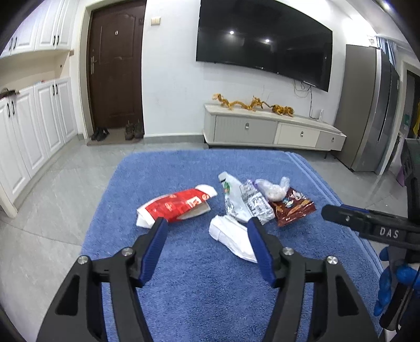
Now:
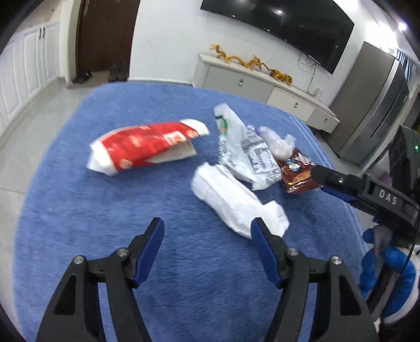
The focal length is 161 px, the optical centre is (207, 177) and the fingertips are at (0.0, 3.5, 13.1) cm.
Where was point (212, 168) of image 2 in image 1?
[222, 218]
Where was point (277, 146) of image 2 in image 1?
[271, 191]
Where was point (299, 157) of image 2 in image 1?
[293, 194]
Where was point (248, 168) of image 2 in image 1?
[248, 213]
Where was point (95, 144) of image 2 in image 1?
[140, 209]
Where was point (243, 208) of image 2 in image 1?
[244, 242]
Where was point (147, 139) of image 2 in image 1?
[175, 204]
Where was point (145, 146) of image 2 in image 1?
[175, 209]
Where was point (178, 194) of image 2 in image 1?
[200, 238]
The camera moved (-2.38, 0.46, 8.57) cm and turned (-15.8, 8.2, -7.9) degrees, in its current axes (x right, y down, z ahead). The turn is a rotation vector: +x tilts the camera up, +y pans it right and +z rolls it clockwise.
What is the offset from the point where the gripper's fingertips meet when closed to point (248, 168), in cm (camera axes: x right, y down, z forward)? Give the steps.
In image 1: (248, 213)
Lens distortion: small
With the camera's turn undone = (248, 213) rotated by (15.8, -8.2, 7.9) degrees = (221, 171)
Shift in x = 221 - 248 = -27 px
Pixels from centre = 221 - 207 = 14 px
Depth = (focal length * move right - pixels from centre * move ahead) / shift = (161 * (-2.38) - 14 * 8.57) / (-27) = (-383.18 - 119.98) / (-27) = -503.16 / (-27) = 18.6 cm
Right of the camera = (x - centre x) * depth / focal length = (248 - 207) * 18.6 / 161 = 4.7 cm
Down from the camera = (y - centre y) * depth / focal length = (168 - 177) * 18.6 / 161 = -1.0 cm
From the fingertips = (right, down, depth) - fingertips = (4.7, -1.0, 18.6) - (0.0, 3.5, 13.1) = (4.7, -4.5, 5.5) cm
Between the fingers? no
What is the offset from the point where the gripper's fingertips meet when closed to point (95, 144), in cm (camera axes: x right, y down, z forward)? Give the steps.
In image 1: (140, 209)
Lens distortion: too large to triangulate
Depth by eye ~ 13.5 cm
Right of the camera ~ -11.7 cm
Down from the camera ~ -3.4 cm
From the fingertips = (right, down, depth) - fingertips = (-11.7, -3.4, 13.5) - (0.0, 3.5, 13.1) = (-11.7, -6.9, 0.4) cm
Between the fingers? no
